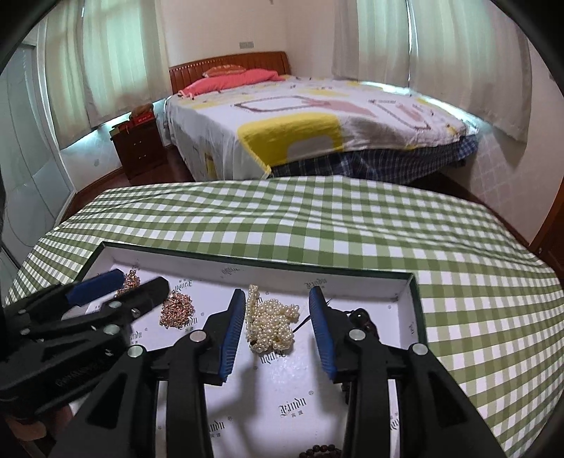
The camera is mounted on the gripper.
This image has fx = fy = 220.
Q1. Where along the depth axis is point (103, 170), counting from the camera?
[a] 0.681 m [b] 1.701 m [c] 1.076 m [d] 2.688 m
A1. b

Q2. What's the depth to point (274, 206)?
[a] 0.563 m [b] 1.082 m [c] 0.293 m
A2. c

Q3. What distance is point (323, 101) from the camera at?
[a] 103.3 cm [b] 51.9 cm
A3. b

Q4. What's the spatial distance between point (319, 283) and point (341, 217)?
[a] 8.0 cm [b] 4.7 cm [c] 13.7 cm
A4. c

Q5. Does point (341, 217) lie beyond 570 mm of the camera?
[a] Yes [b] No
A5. b

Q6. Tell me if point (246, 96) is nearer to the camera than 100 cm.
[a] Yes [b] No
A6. a

